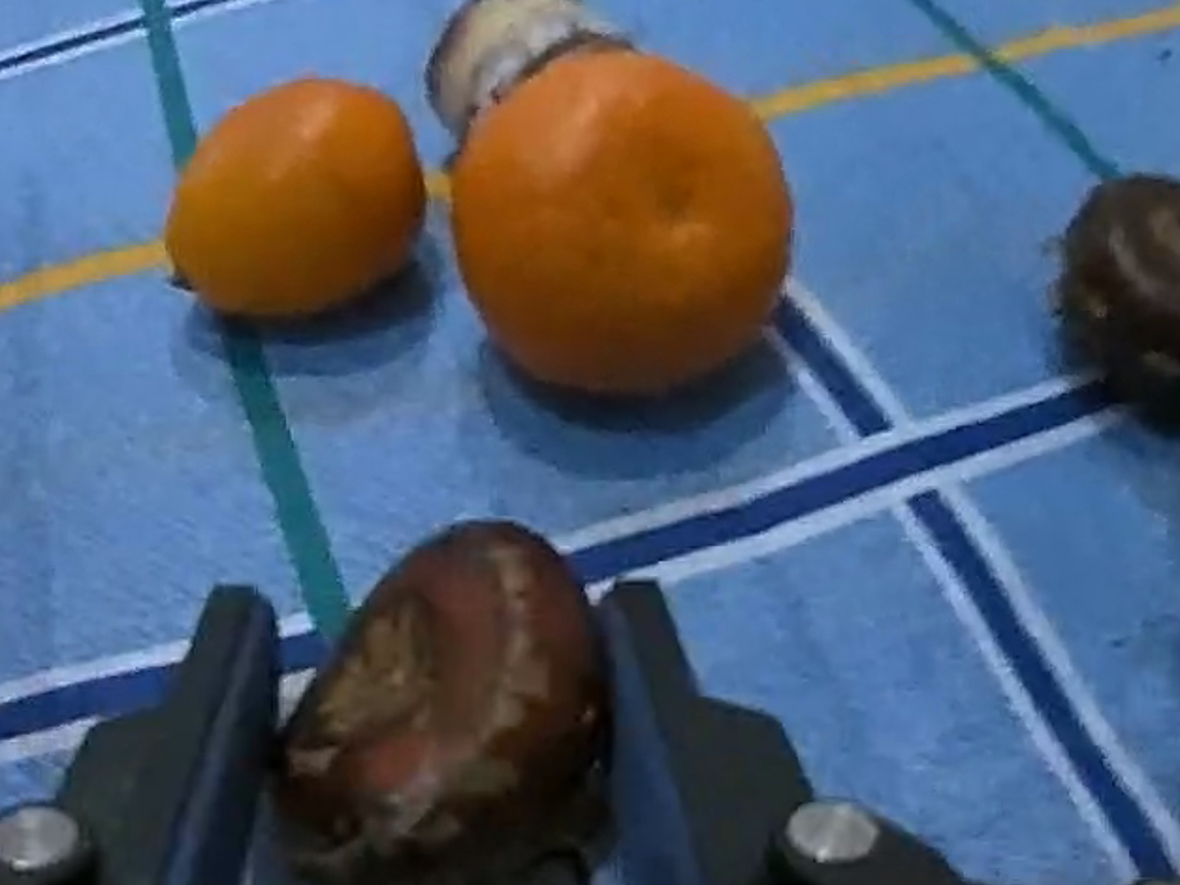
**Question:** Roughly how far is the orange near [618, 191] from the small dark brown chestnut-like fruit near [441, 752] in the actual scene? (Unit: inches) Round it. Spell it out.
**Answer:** Three inches

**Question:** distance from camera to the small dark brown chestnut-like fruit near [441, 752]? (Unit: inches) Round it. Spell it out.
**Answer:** Four inches

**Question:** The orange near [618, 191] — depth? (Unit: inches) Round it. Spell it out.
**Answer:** Six inches

